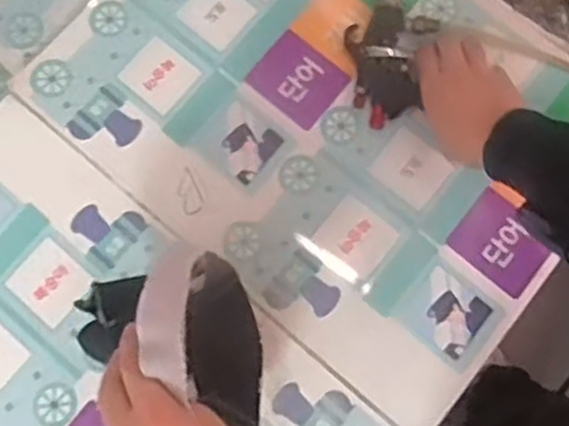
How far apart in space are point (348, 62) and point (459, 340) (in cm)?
29.4

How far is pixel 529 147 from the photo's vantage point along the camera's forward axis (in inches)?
22.56

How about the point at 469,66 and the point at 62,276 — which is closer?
the point at 469,66

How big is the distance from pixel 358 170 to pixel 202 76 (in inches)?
7.38

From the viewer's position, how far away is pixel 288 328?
29.79 inches

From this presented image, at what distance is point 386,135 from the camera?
0.766 metres

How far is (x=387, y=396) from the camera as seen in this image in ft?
2.439

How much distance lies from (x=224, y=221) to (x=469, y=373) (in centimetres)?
27.4

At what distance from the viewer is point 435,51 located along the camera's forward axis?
70.7cm

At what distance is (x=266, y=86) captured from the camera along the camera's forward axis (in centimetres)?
78.5

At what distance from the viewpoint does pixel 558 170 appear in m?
0.553

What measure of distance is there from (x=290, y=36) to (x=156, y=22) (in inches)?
5.59

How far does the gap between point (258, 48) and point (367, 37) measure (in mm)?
114

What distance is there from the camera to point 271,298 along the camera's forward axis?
0.760m

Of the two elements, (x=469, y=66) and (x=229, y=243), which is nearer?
(x=469, y=66)

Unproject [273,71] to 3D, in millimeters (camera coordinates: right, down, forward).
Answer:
(-10, -147, 786)

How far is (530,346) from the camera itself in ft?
4.915

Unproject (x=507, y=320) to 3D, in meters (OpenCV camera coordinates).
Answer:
(0.214, 0.101, 0.743)

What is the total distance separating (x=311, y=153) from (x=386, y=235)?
0.110 m

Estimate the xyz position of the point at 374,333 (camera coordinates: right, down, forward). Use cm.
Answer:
(8.7, 11.1, 75.0)
